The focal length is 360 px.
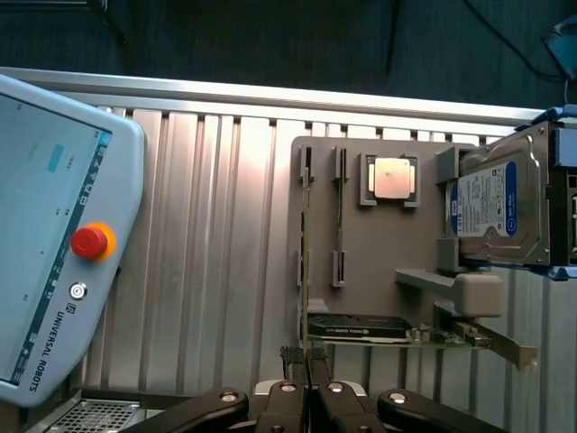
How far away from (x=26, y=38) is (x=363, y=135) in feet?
4.643

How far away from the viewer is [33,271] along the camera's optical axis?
13.61 inches

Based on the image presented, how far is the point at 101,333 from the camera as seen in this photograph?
0.374 m

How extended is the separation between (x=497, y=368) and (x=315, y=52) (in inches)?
46.82

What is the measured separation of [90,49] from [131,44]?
0.142 m

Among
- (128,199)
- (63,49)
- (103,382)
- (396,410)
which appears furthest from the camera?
(63,49)

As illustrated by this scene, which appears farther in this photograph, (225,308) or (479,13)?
(479,13)

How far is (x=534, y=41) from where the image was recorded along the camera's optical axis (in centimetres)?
135.4

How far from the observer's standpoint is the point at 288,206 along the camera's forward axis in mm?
386

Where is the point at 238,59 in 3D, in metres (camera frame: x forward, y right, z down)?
(1.264, -0.176, -0.578)

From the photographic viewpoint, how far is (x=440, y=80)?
1.308 meters

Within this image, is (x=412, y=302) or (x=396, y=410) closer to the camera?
(x=396, y=410)

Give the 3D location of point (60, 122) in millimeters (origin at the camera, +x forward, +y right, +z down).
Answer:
(350, -226, -98)

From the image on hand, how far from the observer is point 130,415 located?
0.342 m

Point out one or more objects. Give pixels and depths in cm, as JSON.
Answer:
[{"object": "processor chip", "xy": [394, 177], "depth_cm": 37.5}, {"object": "red button", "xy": [90, 242], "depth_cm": 32.2}, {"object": "tray", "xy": [379, 262], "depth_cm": 38.2}, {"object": "blue-labelled hard drive", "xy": [496, 207], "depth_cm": 29.4}]

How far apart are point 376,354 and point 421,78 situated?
120.6cm

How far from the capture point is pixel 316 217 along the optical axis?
38.4 cm

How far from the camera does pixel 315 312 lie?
1.121 feet
